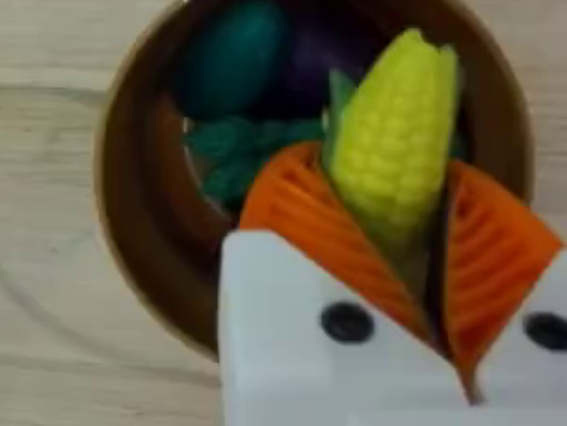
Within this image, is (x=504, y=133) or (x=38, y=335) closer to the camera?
(x=504, y=133)

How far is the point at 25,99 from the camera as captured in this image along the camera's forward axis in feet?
1.030

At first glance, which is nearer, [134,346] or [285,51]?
[285,51]

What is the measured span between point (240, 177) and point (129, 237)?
4.8cm

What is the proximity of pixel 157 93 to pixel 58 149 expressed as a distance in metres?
0.071

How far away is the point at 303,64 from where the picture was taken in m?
0.252

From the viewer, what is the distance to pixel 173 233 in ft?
0.922

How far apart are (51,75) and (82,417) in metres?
0.173

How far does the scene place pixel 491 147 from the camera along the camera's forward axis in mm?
242

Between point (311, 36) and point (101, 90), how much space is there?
0.384 ft

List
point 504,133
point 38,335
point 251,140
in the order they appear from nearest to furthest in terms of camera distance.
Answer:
point 504,133
point 251,140
point 38,335

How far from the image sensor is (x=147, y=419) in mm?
343

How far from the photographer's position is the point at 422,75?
18.1 centimetres

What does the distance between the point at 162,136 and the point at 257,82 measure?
6.1 cm

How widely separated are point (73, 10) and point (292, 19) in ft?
0.394

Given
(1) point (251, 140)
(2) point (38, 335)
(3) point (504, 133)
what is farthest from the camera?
(2) point (38, 335)

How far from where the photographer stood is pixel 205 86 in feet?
0.827

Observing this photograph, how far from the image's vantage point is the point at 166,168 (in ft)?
0.956

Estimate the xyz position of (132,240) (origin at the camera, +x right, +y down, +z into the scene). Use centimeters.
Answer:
(-5.6, 1.0, 24.9)

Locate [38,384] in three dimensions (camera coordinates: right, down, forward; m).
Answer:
(-0.125, 0.087, 0.339)

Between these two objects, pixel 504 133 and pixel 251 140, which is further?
pixel 251 140

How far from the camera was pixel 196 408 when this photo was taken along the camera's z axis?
0.343 meters

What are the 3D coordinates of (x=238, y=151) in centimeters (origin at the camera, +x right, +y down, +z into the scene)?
(-1.7, -2.4, 25.8)
